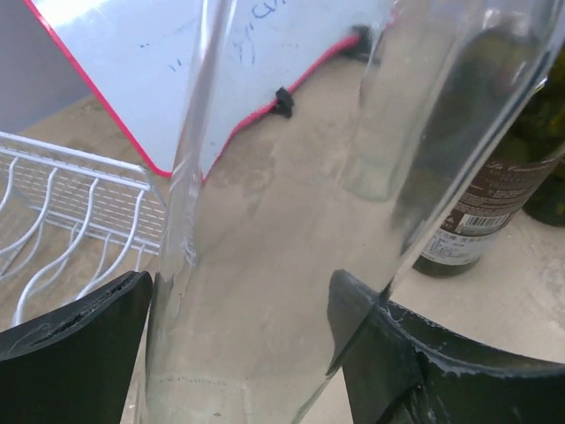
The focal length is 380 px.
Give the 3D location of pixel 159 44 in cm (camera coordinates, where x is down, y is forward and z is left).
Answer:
(-17.6, 39.2, 13.0)

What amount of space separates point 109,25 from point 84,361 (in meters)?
0.38

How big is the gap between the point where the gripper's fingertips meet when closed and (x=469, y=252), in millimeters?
223

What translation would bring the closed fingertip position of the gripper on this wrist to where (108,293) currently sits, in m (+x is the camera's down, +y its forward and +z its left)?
(-0.002, -0.037, 0.035)

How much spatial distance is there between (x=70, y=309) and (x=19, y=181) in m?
0.33

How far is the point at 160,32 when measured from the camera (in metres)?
0.39

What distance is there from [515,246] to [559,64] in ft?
0.73

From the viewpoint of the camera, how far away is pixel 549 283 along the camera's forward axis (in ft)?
1.13

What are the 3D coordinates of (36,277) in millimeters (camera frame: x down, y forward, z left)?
(60, 329, 225)

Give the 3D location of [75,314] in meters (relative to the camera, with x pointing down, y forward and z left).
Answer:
(0.026, 0.093, 0.053)

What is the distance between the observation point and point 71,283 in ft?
1.19

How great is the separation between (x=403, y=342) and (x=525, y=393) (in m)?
0.03

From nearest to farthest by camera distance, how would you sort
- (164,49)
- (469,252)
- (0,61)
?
(469,252)
(164,49)
(0,61)

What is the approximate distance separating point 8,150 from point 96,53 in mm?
133

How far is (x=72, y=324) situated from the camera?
87 millimetres

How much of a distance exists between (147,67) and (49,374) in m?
0.38

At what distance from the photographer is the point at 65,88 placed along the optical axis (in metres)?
0.52

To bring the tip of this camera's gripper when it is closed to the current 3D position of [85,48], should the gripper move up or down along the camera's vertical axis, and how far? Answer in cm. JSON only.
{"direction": "up", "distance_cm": 18.6}

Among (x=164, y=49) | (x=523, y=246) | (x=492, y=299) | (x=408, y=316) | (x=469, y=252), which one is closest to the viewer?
(x=408, y=316)

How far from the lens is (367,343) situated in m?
0.10

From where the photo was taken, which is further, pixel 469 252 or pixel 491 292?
pixel 491 292

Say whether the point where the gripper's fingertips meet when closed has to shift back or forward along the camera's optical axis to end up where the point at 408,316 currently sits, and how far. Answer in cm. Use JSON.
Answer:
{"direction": "back", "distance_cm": 4.7}

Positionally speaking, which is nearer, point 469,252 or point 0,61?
point 469,252

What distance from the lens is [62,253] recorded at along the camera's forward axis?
0.39m

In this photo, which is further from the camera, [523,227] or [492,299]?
[523,227]

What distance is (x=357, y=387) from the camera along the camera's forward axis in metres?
0.11

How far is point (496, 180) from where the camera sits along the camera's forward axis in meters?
0.23
